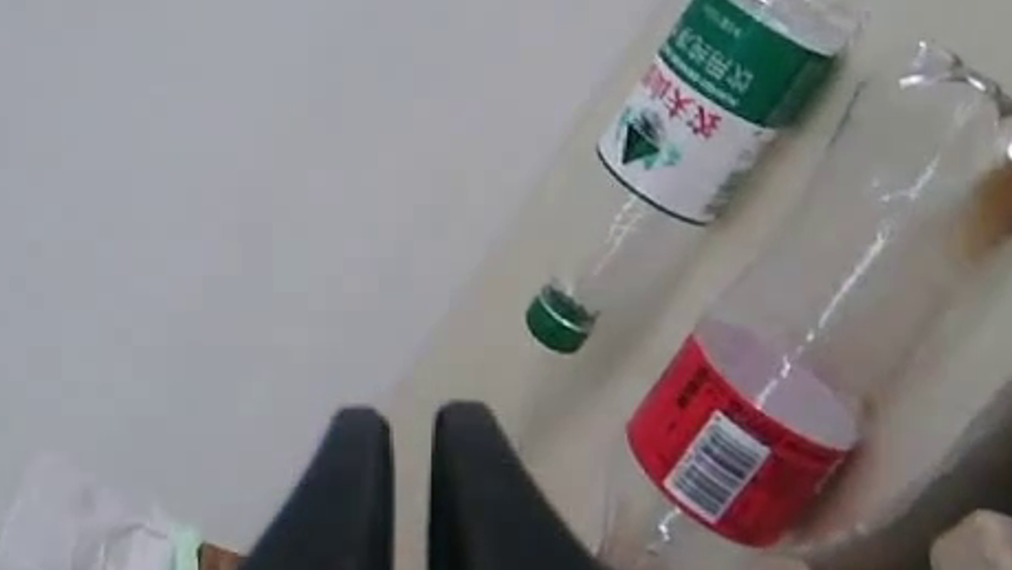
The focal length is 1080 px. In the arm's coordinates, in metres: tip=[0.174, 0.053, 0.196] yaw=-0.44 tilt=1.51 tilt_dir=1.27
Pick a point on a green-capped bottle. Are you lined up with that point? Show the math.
Green-capped bottle: at (700, 119)
Going straight down, the gripper lands: below the image
Gap right in the image ≈ -0.043 m
Gap up in the image ≈ 0.338 m
Image right, in the arm's axes = (cos(yaw), sin(yaw)) = (cos(-0.44), sin(-0.44)) = (0.905, -0.426)
Image up, in the arm's axes = (-sin(yaw), cos(yaw)) = (0.426, 0.905)
Move = gap right × image right + gap up × image up = -0.043 × (0.905, -0.426) + 0.338 × (0.426, 0.905) = (0.105, 0.324) m
New position = tip + move = (0.174, 0.053) + (0.105, 0.324) = (0.279, 0.377) m
Length of the move = √(0.105² + 0.324²) = 0.341 m
Lined up (within 0.02 m)? 0.341 ≥ 0.02, so no
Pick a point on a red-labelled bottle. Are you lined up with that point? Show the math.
Red-labelled bottle: at (764, 414)
Going straight down, the gripper lands: below the image
Gap right in the image ≈ -0.078 m
Gap up in the image ≈ 0.183 m
Image right, in the arm's axes = (cos(yaw), sin(yaw)) = (cos(-0.44), sin(-0.44)) = (0.905, -0.426)
Image up, in the arm's axes = (-sin(yaw), cos(yaw)) = (0.426, 0.905)
Move = gap right × image right + gap up × image up = -0.078 × (0.905, -0.426) + 0.183 × (0.426, 0.905) = (0.007, 0.199) m
New position = tip + move = (0.174, 0.053) + (0.007, 0.199) = (0.181, 0.252) m
Length of the move = √(0.007² + 0.199²) = 0.199 m
Lined up (within 0.02 m)? 0.199 ≥ 0.02, so no
